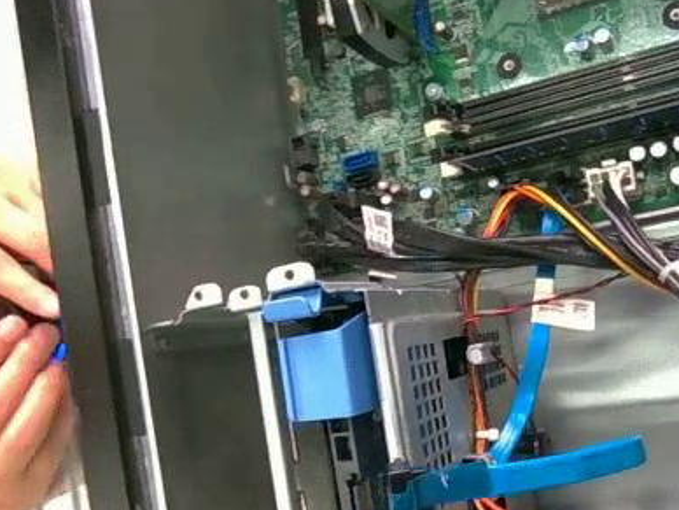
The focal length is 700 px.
### Which object has the greater depth, the surface at x=392, y=121 or the case wall at pixel x=132, y=244?
surface at x=392, y=121

### Which object has the greater depth, the surface at x=592, y=416 or the surface at x=415, y=321?
surface at x=592, y=416

### Which object has the greater depth, the surface at x=104, y=39 or the surface at x=0, y=442?
surface at x=0, y=442

